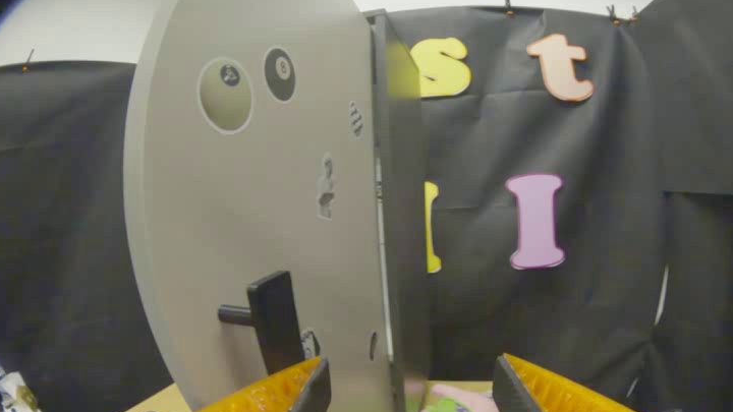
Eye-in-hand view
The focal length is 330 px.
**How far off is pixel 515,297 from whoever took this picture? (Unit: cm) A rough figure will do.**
The camera is 87 cm from pixel 515,297.

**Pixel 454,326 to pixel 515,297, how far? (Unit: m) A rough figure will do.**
About 0.22 m apart.

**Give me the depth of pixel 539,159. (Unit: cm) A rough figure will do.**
Looks like 85 cm.

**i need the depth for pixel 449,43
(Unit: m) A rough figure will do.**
Maybe 0.93 m.

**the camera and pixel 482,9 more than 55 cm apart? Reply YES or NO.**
YES

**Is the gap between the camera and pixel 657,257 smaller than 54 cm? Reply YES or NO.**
NO

